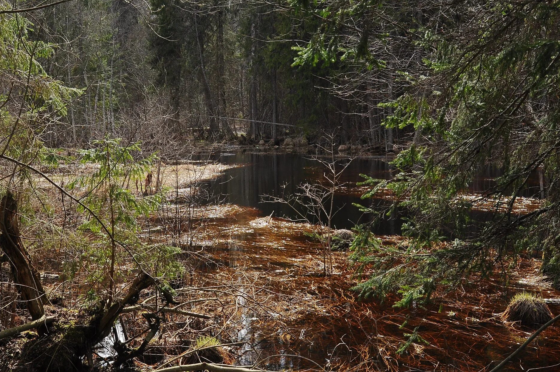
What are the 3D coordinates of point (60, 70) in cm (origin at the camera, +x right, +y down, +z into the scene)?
(-350, -184, 832)

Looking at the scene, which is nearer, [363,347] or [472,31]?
[472,31]

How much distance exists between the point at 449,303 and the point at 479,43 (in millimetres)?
4963

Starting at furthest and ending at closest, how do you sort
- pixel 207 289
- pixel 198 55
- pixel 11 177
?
1. pixel 198 55
2. pixel 207 289
3. pixel 11 177

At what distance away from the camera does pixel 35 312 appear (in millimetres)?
5687

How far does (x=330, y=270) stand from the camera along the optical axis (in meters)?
9.74

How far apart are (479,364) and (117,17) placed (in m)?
34.1

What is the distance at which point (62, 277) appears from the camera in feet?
26.1

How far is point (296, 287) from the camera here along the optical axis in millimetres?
8884

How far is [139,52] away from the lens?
36.1 metres

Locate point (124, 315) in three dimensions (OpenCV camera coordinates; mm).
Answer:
(-1986, 1652, 6707)

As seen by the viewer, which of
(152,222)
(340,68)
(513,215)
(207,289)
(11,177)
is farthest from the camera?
(340,68)

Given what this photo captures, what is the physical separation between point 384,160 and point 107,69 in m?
16.4

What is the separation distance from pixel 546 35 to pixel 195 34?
36.6 meters

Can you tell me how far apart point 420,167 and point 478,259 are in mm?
1874

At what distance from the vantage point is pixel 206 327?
689cm

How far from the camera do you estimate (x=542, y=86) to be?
5.05 m

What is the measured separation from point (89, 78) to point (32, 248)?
25.2 m

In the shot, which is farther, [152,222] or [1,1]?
[152,222]

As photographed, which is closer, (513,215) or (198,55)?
(513,215)

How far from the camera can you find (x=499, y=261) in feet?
17.5

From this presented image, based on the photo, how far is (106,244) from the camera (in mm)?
5926

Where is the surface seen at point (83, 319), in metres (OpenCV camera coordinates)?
(-2.26, 1.54, 6.00)
